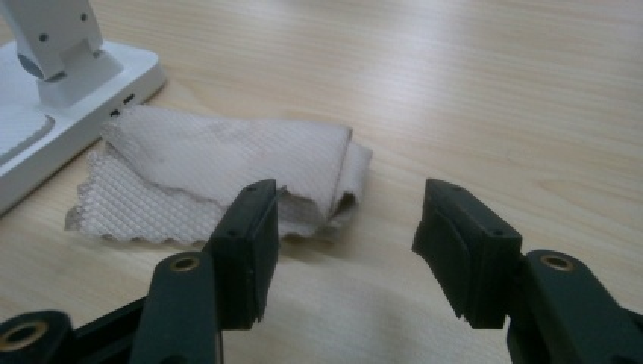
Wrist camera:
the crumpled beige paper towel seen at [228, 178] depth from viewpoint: 6.3 inches
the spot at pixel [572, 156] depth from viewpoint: 7.2 inches
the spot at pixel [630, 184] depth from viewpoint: 6.7 inches
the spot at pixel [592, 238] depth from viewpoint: 5.9 inches
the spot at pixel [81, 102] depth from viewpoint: 7.2 inches
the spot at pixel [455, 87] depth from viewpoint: 8.8 inches
